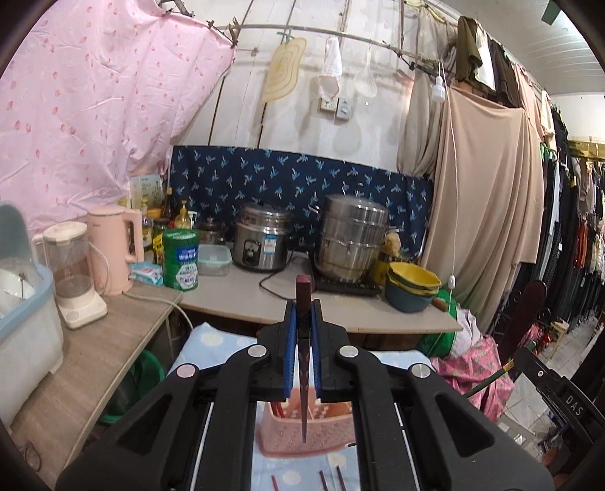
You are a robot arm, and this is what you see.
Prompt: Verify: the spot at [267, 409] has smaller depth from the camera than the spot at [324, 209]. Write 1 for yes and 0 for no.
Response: 1

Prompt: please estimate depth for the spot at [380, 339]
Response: 868 mm

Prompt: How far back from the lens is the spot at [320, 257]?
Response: 939 mm

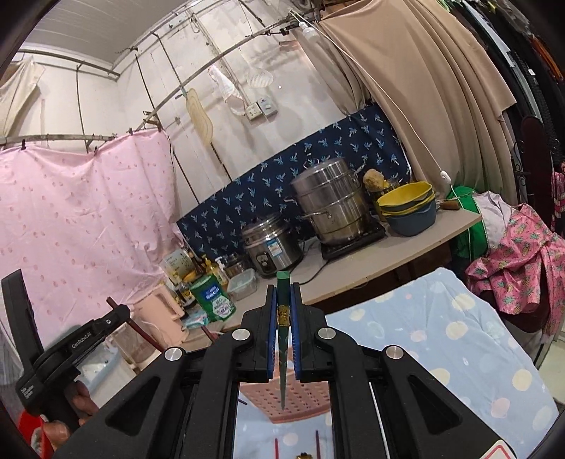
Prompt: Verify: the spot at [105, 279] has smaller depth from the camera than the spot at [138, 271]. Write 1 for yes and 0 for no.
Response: 1

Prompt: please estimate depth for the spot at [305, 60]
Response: 1053 mm

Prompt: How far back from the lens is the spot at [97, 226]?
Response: 758 mm

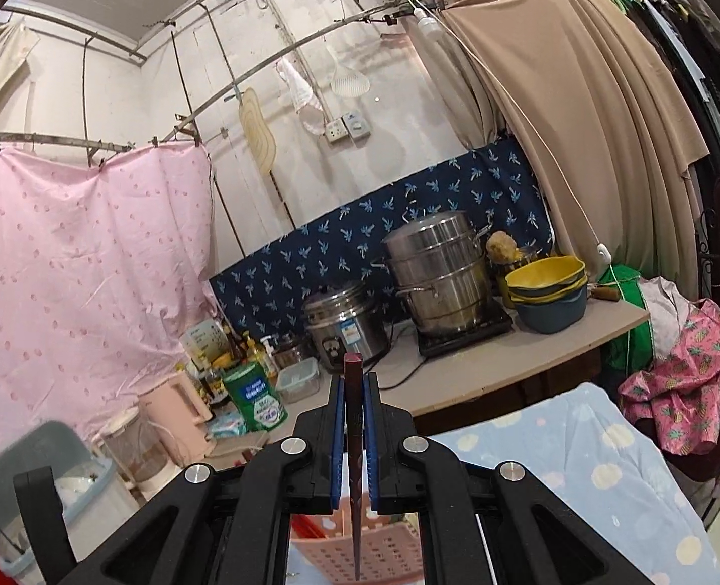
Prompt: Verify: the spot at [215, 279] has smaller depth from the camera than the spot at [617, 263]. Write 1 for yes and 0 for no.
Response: 0

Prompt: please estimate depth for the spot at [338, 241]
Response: 1202 mm

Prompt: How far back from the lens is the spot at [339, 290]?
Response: 999 mm

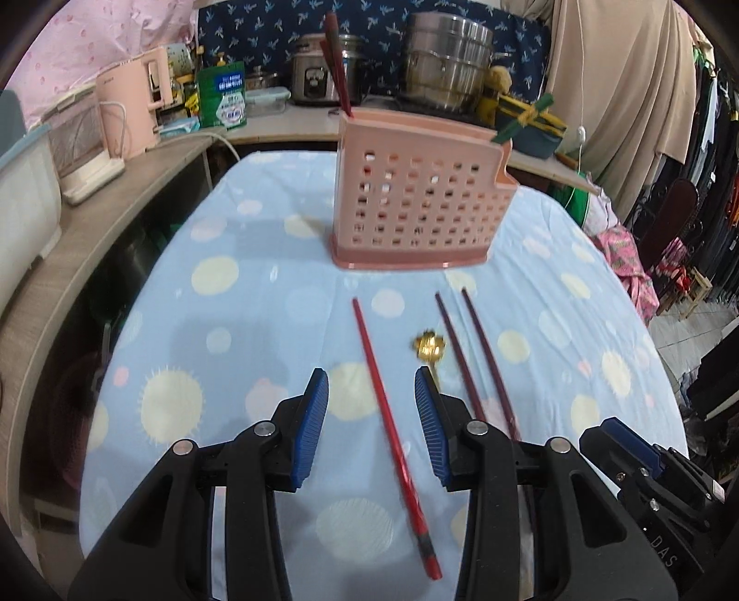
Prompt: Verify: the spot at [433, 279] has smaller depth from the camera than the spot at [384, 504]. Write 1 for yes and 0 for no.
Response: 0

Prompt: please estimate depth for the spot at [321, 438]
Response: 176 mm

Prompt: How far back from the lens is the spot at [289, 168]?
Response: 428 mm

